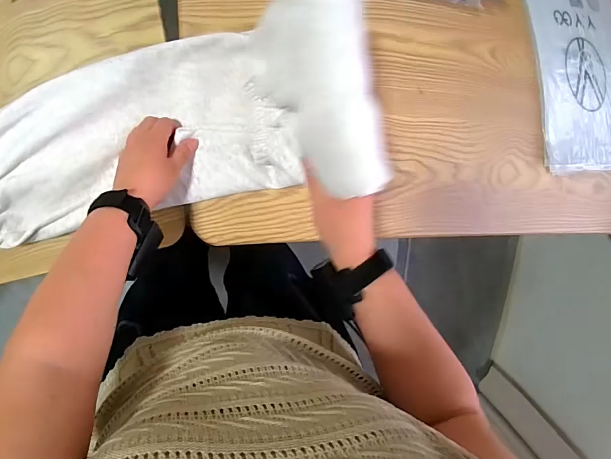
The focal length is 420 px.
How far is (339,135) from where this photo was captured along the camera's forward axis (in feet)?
1.041

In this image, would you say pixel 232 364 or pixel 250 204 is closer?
pixel 232 364

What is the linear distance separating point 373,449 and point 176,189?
36.3cm

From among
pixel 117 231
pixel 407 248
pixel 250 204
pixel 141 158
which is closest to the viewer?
pixel 117 231

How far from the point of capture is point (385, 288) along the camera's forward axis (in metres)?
0.394

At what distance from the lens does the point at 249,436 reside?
0.212 m

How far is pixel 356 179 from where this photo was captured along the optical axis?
31.8cm

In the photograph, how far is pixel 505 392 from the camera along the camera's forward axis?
1291 mm

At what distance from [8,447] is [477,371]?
1818 mm

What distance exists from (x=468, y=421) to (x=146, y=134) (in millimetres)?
444

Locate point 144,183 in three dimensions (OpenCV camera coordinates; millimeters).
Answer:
(-159, -49, 391)

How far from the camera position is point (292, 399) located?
0.260 meters

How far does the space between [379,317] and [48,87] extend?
1.449ft

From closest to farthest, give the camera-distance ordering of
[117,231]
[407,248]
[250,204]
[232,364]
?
1. [232,364]
2. [117,231]
3. [250,204]
4. [407,248]

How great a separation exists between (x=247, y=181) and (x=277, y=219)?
0.230 feet

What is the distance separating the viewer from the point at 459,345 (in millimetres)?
1650

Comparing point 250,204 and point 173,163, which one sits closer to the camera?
point 173,163

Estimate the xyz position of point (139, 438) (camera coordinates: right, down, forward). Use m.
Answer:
(-0.090, 0.117, 0.197)

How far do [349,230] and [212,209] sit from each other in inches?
7.79

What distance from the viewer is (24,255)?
46.8 cm

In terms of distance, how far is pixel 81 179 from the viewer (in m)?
0.444

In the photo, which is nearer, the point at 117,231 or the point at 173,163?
the point at 117,231

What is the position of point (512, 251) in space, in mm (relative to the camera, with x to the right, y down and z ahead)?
(803, 63, 1456)
